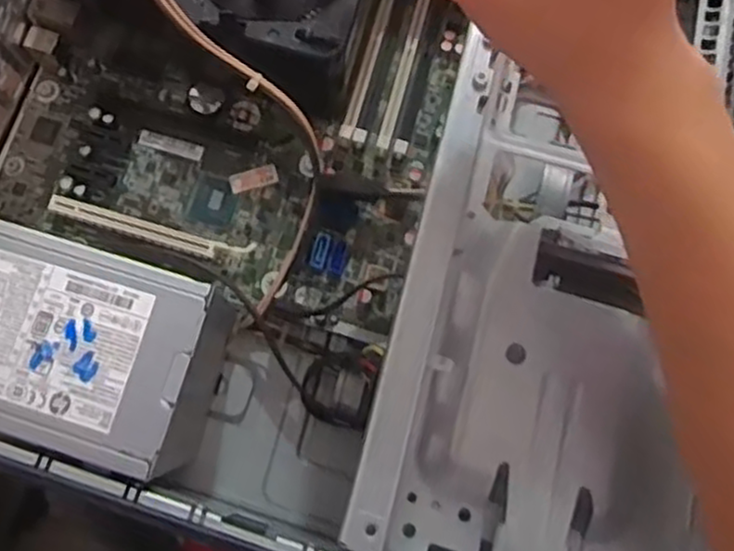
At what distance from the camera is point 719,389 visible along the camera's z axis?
24.5 cm

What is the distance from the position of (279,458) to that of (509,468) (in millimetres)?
118

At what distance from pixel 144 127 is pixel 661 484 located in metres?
0.291

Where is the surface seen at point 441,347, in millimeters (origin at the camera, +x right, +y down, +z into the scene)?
(29, 27, 321)

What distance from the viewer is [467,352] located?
317mm

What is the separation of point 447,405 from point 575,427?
1.97 inches

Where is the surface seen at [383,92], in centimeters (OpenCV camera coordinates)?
(0.8, -10.3, 39.1)

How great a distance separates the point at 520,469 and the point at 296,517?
116 millimetres

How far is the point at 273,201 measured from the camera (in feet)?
1.258

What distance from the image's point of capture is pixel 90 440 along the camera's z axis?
279 millimetres

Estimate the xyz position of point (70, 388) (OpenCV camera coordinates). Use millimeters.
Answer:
(-113, 40, 279)

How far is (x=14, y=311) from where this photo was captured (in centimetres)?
28.0

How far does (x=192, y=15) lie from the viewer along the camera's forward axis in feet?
1.073

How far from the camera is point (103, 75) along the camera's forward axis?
15.21 inches

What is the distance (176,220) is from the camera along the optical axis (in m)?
0.379

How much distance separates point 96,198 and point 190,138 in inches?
2.32

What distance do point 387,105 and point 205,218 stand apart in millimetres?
116

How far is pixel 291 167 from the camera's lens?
0.386 metres
